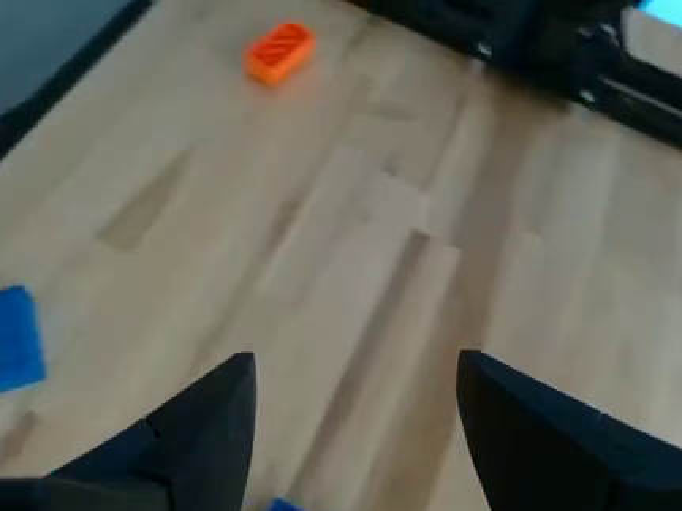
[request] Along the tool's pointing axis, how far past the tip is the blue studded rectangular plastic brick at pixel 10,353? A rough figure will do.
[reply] 0.19 metres
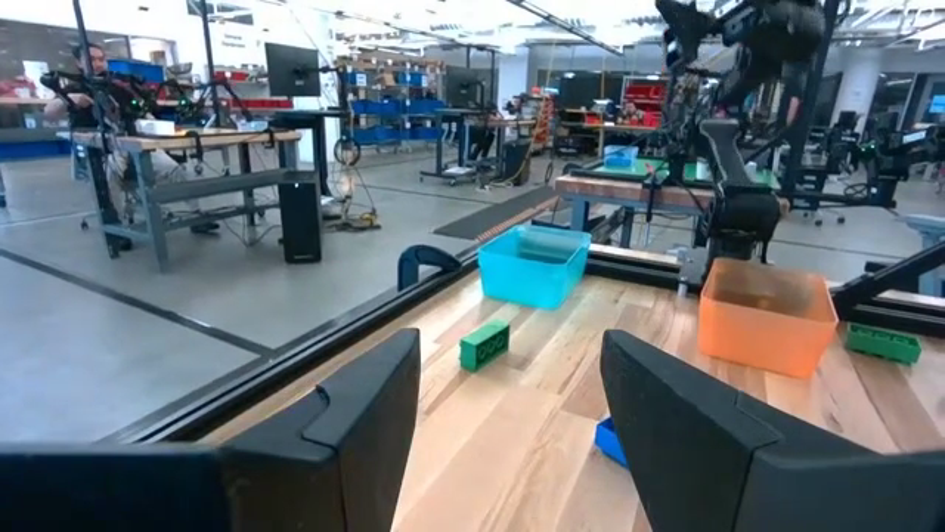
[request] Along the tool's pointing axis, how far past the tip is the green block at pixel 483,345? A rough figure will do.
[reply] 0.34 metres
